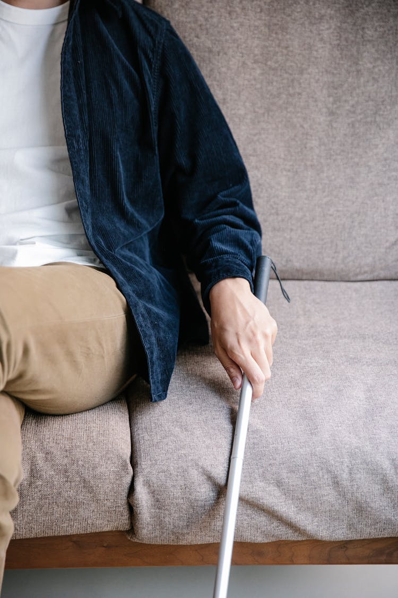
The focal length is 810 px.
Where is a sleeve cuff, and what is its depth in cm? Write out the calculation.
Pixel: (220, 274)
Edge pixels: (200, 291), (243, 263)
Size in the image = sqrt((243 - 200)^2 + (291 - 263)^2) = 51 px
True size ≈ 7.9 cm
Depth = focal length * true size / size in the image = 810 * 7.9 / 51 = 125.5 cm
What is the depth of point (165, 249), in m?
1.451
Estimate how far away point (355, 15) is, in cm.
147.0
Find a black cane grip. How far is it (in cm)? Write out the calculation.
Pixel: (262, 277)
Edge pixels: (260, 300), (264, 255)
Size in the image = sqrt((264 - 260)^2 + (300 - 255)^2) = 45 px
True size ≈ 7.2 cm
Depth = focal length * true size / size in the image = 810 * 7.2 / 45 = 129.6 cm
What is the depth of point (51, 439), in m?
1.121
